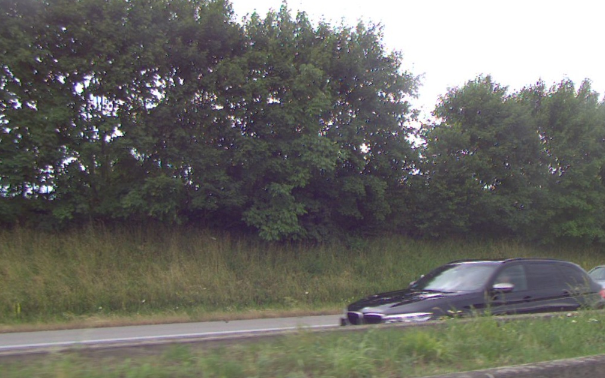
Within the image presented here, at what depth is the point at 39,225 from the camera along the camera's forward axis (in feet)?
69.0

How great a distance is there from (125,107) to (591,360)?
66.2ft

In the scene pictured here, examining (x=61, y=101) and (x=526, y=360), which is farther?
(x=61, y=101)

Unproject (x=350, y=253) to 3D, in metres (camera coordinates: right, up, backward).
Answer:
(2.11, -2.79, -26.33)

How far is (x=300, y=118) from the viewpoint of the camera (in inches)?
936

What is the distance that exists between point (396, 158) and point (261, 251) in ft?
24.9

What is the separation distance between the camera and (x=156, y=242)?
2247 cm

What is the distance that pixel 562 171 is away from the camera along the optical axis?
111 ft

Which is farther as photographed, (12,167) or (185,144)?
(185,144)

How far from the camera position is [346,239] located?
2681 centimetres

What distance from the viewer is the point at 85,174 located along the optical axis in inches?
808

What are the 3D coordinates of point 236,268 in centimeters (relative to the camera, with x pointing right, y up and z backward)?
(-252, -290, -2223)

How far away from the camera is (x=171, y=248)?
2236 cm

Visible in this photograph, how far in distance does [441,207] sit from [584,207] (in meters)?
10.4

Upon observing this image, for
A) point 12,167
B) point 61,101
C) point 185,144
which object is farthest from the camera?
point 185,144

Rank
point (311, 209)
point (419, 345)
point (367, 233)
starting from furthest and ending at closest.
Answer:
1. point (367, 233)
2. point (311, 209)
3. point (419, 345)

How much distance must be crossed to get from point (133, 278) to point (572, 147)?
25340mm

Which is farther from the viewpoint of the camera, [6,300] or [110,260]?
[110,260]

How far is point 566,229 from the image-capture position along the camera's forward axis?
37.4 m

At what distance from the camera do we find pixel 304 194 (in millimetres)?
25209

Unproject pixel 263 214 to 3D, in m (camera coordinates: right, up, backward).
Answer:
(-1.61, -1.01, -23.74)

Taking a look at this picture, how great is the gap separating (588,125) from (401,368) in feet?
123

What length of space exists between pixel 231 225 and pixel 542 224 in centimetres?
2034
